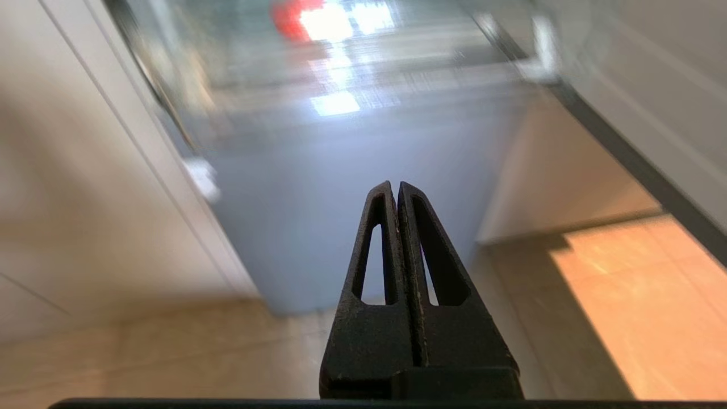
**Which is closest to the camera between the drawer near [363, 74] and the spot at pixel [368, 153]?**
the drawer near [363, 74]

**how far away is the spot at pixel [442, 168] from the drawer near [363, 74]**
roughly 0.272 m

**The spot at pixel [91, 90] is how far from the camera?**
roughly 0.574 m

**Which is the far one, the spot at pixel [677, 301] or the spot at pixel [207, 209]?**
the spot at pixel [677, 301]

